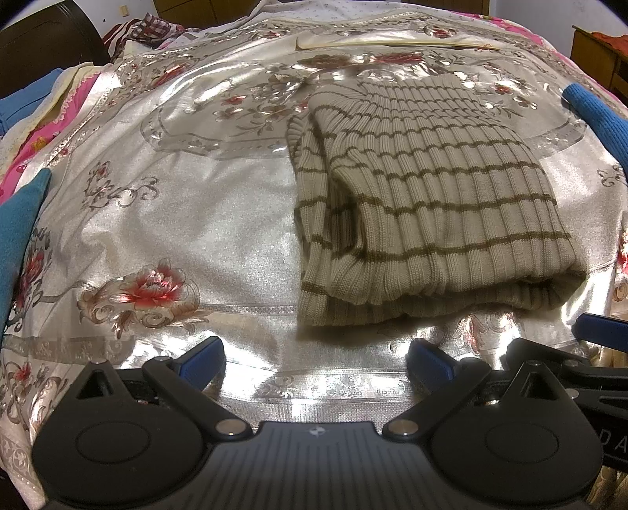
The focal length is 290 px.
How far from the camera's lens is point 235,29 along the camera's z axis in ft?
2.40

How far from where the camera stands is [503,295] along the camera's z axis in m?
0.14

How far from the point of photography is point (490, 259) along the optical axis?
0.14 meters

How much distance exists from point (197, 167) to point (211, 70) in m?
0.31

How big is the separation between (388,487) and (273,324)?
141 millimetres

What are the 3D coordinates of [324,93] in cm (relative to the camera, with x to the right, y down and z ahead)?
(0.7, -15.9, 22.6)

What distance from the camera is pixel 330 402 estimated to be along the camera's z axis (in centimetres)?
14.6

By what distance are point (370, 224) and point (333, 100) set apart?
0.464ft

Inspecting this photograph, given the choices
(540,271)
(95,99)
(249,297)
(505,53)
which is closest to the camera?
(540,271)

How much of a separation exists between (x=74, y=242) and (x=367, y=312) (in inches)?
11.11

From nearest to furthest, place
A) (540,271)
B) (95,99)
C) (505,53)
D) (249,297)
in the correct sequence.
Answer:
(540,271) < (249,297) < (505,53) < (95,99)

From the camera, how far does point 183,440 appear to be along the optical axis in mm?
52

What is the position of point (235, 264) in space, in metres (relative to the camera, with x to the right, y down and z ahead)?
(-0.057, -0.005, 0.198)

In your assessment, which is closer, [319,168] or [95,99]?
[319,168]

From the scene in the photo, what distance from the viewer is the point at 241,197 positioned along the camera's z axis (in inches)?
9.08

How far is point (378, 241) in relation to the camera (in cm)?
13.9

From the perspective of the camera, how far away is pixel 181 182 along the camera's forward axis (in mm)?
253

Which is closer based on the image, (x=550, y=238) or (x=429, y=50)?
(x=550, y=238)

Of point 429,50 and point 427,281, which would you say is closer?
point 427,281

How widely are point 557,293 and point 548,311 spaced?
14 mm

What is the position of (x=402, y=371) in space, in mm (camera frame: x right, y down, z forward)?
(47, 55, 150)

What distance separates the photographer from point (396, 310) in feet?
0.51

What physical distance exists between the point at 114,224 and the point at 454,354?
28.9cm
